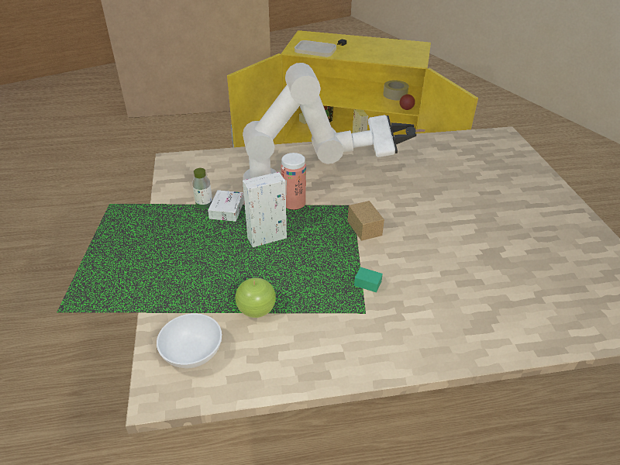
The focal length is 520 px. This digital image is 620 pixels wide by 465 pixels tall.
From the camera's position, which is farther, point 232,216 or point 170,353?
point 232,216

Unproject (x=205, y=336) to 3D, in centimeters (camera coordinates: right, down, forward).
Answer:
(-21.1, 21.1, 105.8)

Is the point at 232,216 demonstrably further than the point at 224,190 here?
No

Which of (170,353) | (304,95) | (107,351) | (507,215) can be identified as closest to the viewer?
(170,353)

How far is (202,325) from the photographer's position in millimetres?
1063

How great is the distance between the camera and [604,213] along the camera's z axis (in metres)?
2.496

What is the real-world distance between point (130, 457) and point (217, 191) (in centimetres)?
84.0

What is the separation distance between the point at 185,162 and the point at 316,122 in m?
0.446

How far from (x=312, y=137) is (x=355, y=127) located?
41.75 inches

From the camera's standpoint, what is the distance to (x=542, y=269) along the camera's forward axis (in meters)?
1.235

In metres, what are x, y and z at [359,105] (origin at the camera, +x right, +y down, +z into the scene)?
(0.224, -0.580, 2.384)

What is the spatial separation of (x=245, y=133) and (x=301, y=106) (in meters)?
0.168

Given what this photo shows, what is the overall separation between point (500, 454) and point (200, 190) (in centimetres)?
117.4

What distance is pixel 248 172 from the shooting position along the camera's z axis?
1.476 m

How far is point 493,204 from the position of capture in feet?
4.696

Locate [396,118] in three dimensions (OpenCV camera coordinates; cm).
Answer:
(44.1, -58.4, 267.4)

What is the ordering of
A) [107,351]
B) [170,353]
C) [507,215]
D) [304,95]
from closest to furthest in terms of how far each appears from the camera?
[170,353], [304,95], [507,215], [107,351]

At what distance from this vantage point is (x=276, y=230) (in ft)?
4.200

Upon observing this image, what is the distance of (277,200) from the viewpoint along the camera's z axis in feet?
4.019

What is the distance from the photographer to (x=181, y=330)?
105.9 cm

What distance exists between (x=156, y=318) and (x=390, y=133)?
79.9 centimetres

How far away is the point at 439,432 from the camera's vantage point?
1.623 meters

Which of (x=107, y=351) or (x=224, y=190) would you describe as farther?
(x=107, y=351)
